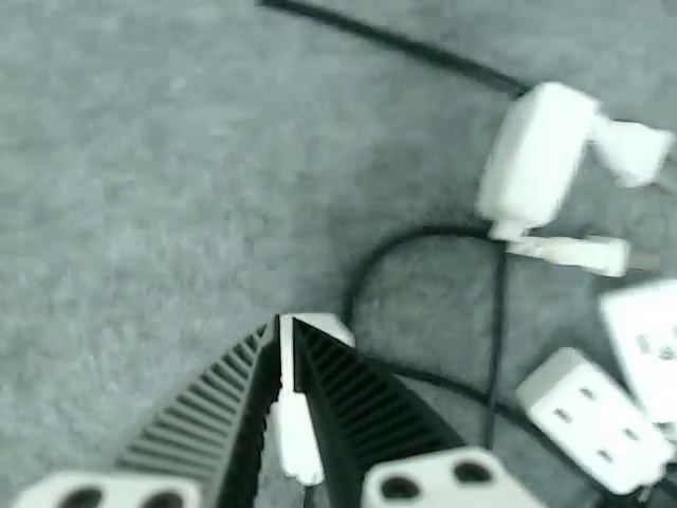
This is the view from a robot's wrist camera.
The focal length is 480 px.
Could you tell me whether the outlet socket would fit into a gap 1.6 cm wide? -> no
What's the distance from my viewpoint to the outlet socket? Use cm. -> 17.4
